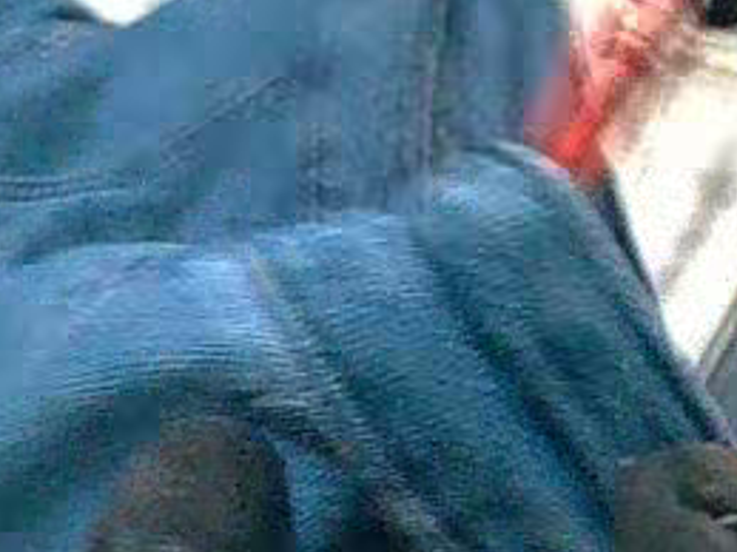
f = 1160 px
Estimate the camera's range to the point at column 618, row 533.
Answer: 0.094 m
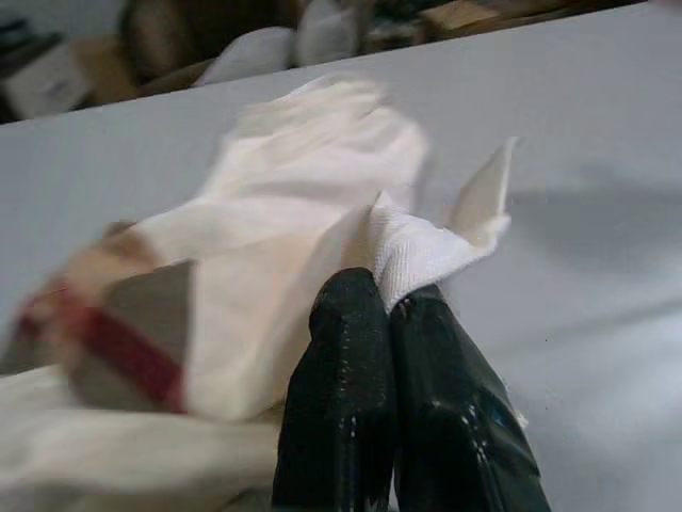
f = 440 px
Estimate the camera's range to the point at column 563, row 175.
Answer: 0.298 m
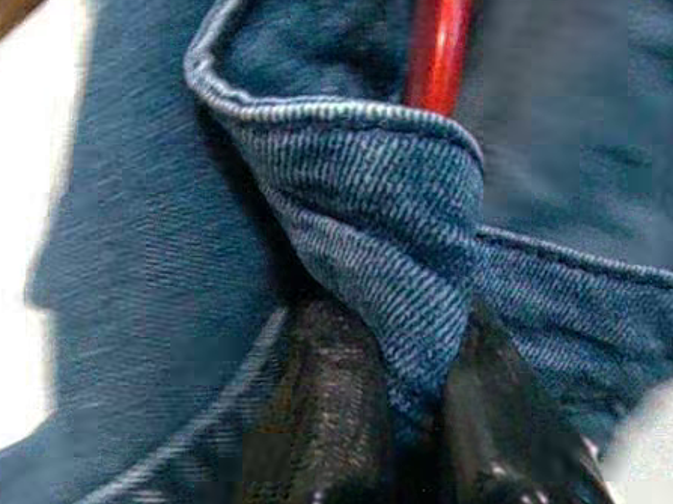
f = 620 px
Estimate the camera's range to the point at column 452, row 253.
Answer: 0.070 m
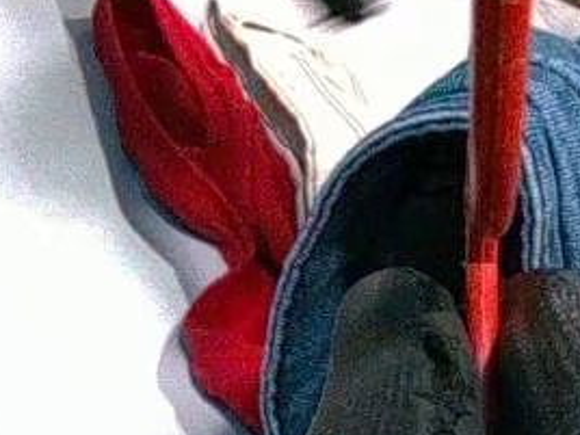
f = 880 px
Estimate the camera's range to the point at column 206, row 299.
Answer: 0.288 m
